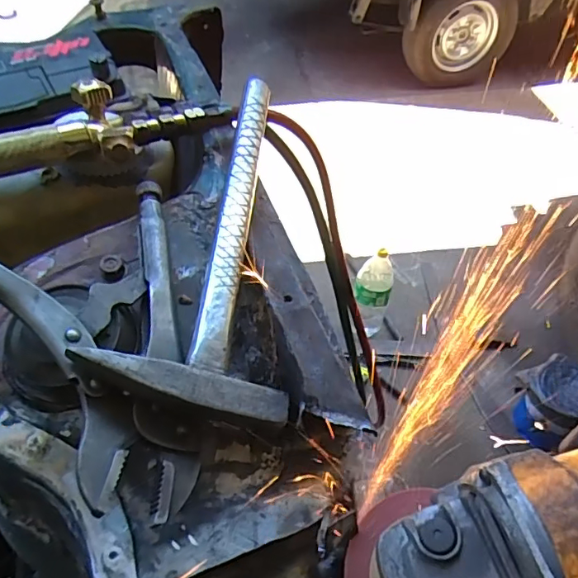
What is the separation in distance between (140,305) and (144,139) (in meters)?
0.136

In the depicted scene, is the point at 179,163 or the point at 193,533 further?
the point at 179,163

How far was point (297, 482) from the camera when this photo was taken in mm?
293

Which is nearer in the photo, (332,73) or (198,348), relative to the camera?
(198,348)

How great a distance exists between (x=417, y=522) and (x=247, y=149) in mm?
266

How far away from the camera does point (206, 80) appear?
48.3cm

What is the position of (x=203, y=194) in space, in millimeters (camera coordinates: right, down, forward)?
(-64, -71, 379)

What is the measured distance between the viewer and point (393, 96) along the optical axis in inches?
107.40

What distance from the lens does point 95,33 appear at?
1.885ft

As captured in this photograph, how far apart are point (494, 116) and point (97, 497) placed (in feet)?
8.714

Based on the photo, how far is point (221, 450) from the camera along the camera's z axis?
0.296 meters

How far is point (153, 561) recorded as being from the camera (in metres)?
0.266

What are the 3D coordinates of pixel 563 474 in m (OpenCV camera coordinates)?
(0.113, 0.076, 0.208)

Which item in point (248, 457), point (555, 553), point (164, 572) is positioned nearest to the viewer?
point (555, 553)

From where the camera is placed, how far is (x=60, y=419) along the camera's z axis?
29.0 centimetres

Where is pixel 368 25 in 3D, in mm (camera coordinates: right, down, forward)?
(392, -1297, 2487)

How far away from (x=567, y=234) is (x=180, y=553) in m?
1.395

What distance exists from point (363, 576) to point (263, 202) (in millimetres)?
253

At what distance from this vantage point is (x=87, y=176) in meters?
0.386

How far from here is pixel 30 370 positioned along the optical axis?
28.1 cm

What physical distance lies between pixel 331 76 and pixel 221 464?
8.429 ft

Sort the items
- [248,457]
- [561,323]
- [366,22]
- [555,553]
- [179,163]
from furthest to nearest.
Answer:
[366,22]
[561,323]
[179,163]
[248,457]
[555,553]

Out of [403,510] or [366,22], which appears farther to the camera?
[366,22]
